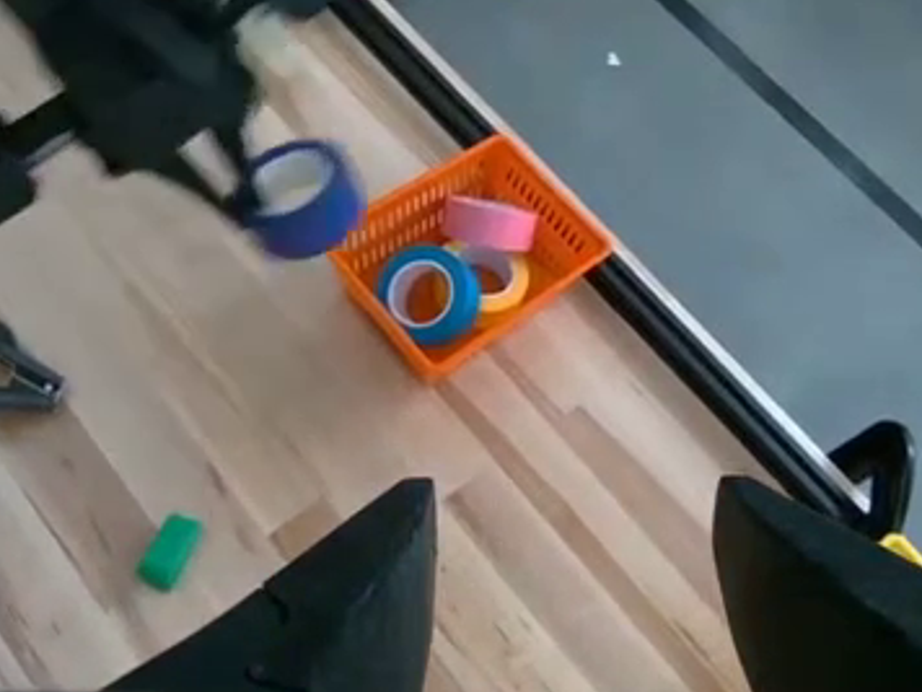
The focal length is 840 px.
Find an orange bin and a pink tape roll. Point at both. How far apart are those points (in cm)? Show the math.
Orange bin: pixel (488, 172), depth ≈ 57.5 cm
Pink tape roll: pixel (488, 224), depth ≈ 53.3 cm
Difference in the image plane ≈ 4.3 cm
Depth difference = 57.5 − 53.3 = 4.2 cm
Total distance = √(difference in the image plane² + depth difference²) = √(4.3² + 4.2²) = 6.0 cm
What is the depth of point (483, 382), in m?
0.543
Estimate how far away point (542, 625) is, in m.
0.482
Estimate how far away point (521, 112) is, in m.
1.804
